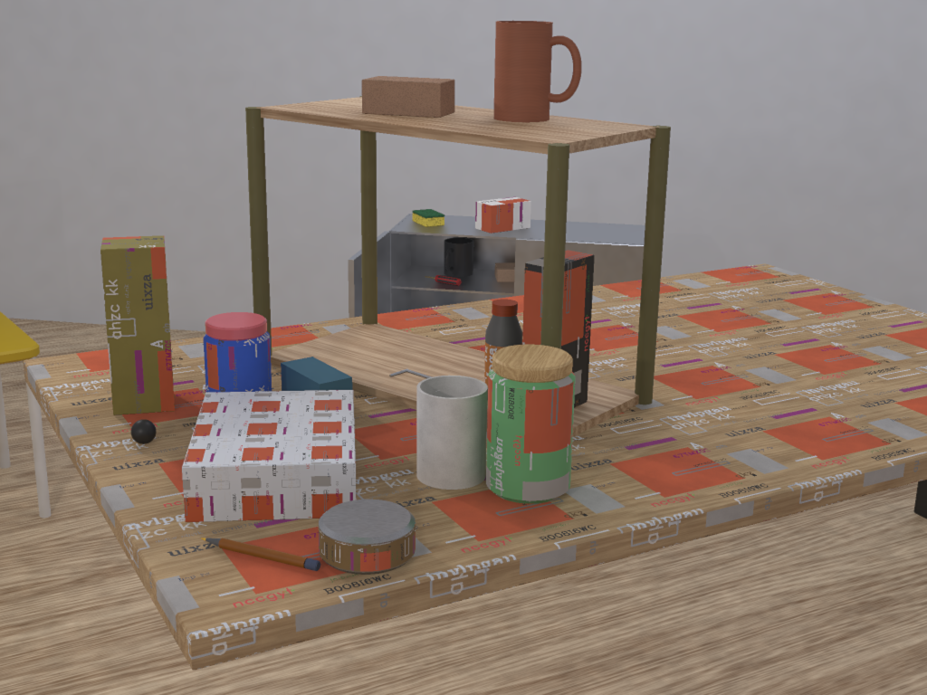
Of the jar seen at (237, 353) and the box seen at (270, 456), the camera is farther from the jar.
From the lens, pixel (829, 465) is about 1.26 metres away.
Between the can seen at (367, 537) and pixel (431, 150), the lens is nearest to the can seen at (367, 537).
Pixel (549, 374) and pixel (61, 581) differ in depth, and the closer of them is pixel (549, 374).
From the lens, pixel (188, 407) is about 1.40 metres away.
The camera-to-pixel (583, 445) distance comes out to 1.31 metres.
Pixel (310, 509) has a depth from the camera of 1.12 metres.
